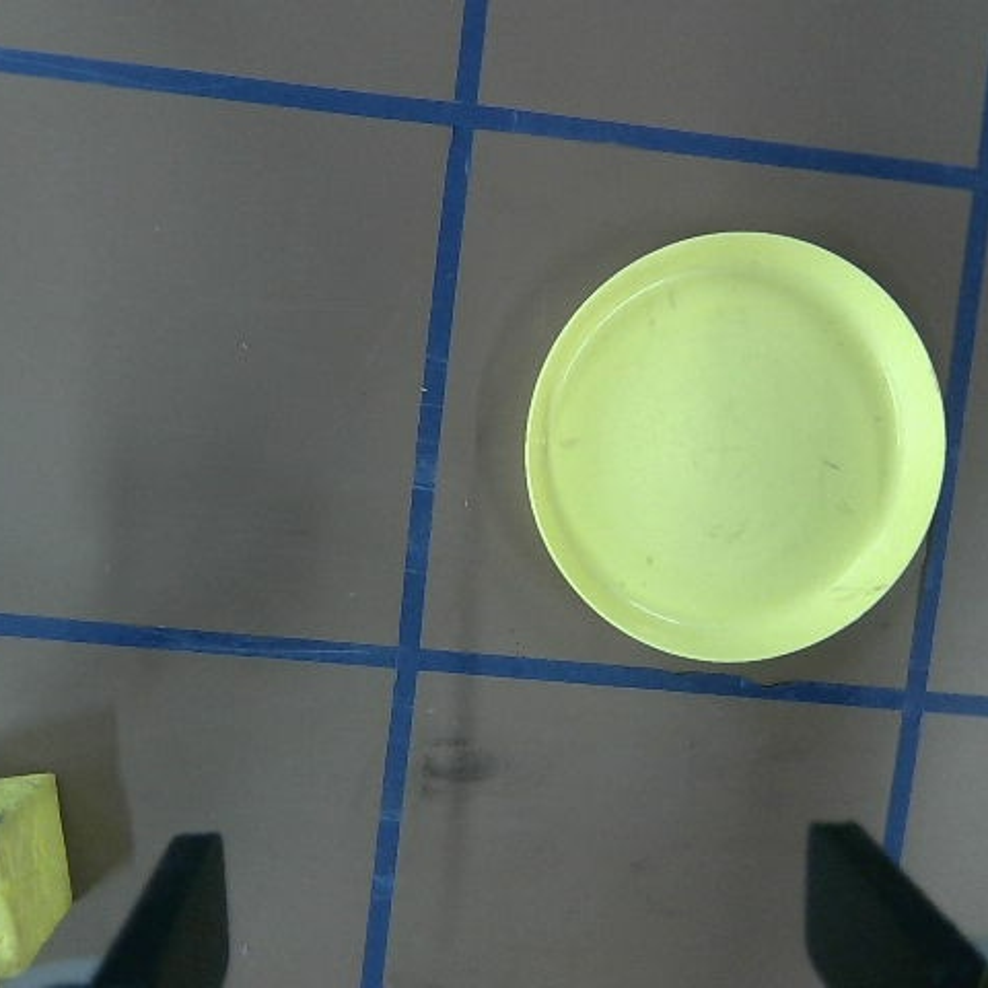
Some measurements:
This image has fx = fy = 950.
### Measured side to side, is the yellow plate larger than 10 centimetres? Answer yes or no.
yes

